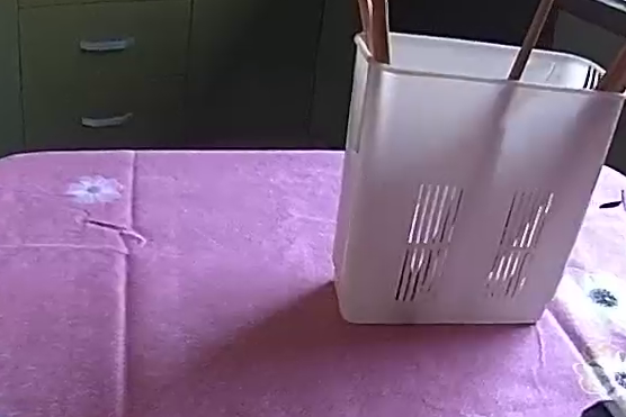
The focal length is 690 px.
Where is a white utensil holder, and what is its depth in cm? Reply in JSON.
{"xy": [473, 173], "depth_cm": 34.9}
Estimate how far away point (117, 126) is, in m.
1.910
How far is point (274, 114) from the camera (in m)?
2.101
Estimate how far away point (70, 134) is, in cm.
186.6
